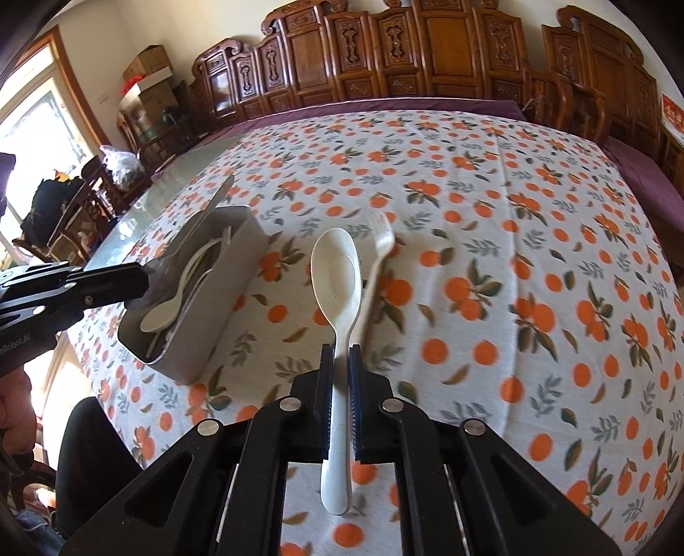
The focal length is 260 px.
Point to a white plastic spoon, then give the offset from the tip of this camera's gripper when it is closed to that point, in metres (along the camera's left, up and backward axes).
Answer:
(336, 274), offset (0.004, 0.045, -0.027)

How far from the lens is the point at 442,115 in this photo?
1.518 ft

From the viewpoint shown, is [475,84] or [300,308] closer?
[300,308]

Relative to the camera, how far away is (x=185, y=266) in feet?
1.035

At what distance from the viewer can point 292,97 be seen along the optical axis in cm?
115.1

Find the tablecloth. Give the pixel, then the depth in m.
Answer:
(492, 223), 0.249 m

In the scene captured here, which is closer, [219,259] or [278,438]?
[278,438]

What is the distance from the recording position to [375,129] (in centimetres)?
46.3

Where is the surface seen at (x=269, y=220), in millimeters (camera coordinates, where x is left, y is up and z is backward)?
(98, 95, -347)

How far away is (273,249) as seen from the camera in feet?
1.001

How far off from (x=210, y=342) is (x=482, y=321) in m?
0.251

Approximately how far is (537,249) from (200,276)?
15.64 inches

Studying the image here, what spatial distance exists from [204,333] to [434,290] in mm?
217

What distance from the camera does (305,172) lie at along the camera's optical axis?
0.407 meters

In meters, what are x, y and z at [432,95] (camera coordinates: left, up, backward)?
(-0.409, 0.858, -0.884)

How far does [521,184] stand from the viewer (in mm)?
277

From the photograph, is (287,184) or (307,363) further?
(287,184)

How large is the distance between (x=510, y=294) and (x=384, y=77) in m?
1.212

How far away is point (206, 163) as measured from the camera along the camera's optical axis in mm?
633
